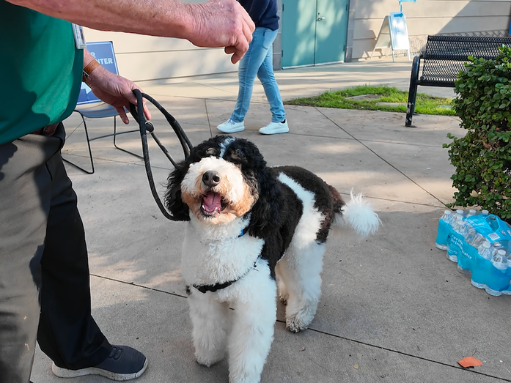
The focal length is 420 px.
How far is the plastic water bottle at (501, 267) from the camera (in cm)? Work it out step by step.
Endpoints: (496, 249), (497, 295)
True span ≈ 29.9 cm
Span in pixels = sqrt((497 - 496)^2 + (295 - 249)^2) = 46 px
Distance = focal length * true span / span in pixels = 420 * 29.9 / 46 = 273.0 cm
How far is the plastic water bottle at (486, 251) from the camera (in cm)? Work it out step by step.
Endpoints: (486, 239), (486, 259)
True span ≈ 13.5 cm
Span in pixels = 259 - 239 = 20 px
Distance = focal length * true span / span in pixels = 420 * 13.5 / 20 = 283.5 cm
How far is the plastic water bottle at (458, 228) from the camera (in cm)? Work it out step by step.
Endpoints: (463, 210), (449, 259)
True span ≈ 37.9 cm
Span in pixels = sqrt((463 - 449)^2 + (259 - 210)^2) = 51 px
Distance = focal length * true span / span in pixels = 420 * 37.9 / 51 = 312.1 cm
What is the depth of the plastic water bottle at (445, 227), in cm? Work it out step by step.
Endpoints: (447, 209), (441, 249)
True span ≈ 31.5 cm
Span in pixels = sqrt((447 - 441)^2 + (249 - 209)^2) = 40 px
Distance = focal length * true span / span in pixels = 420 * 31.5 / 40 = 330.8 cm
